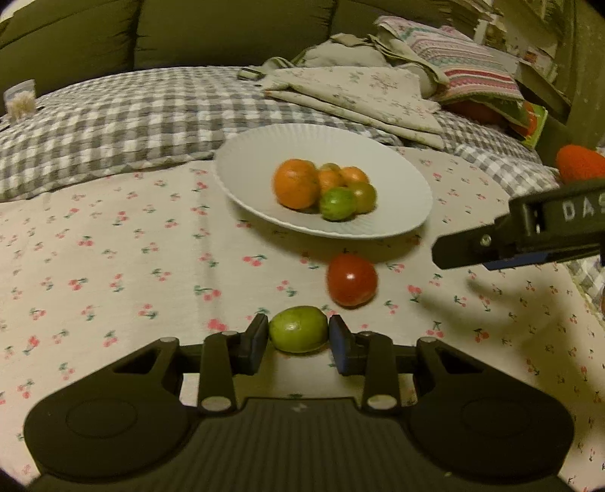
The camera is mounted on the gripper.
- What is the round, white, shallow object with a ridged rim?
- It is a plate.
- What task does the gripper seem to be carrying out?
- It seems to be picking up or placing small fruits, perhaps gathering them on the plate.
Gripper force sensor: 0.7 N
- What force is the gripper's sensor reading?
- 0.7 N
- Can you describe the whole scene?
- A black gripper has its fingers around a small green fruit on a cloth with a red cherry-like print, with a round red fruit just beyond it. Behind them is a white plate of orange and green fruits, and part of another black device reaches in from the right. Checked fabric, folded cloth, a striped cushion and dark green cushions fill the background.
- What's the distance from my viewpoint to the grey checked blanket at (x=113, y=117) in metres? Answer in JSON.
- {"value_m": 0.265}
